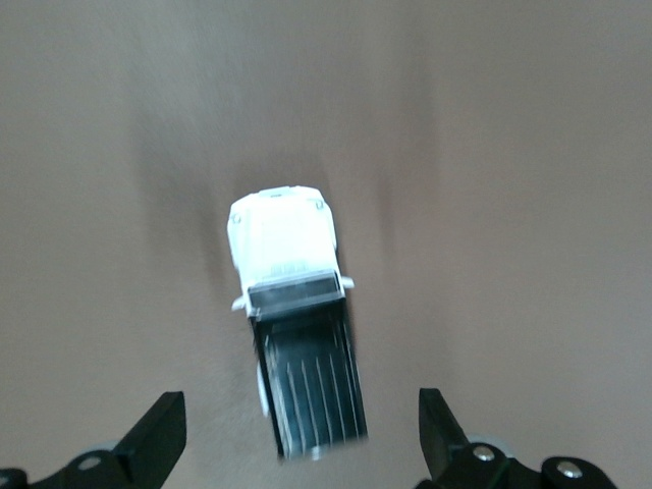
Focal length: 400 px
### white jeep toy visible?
Yes

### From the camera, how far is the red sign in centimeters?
No red sign in view

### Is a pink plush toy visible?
No

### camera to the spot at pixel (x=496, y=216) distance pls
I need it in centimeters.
24 cm

